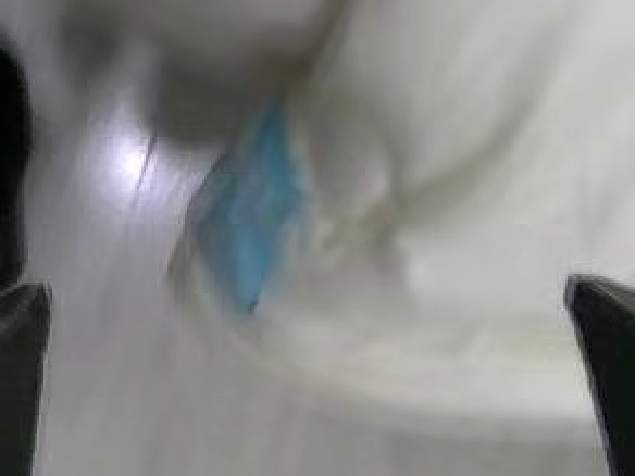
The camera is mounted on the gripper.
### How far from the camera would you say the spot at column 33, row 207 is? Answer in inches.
The camera is 23.1 inches from the spot at column 33, row 207.

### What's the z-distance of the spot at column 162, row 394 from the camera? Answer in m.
Roughly 0.645 meters from the viewpoint.

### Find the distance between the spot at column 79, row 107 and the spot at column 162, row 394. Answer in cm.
Best guess: 21.8 centimeters.

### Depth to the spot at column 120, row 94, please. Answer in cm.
Roughly 59.3 centimeters.

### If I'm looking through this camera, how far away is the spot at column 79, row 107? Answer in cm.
Roughly 58.0 centimeters.

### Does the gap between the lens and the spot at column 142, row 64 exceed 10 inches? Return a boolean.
true

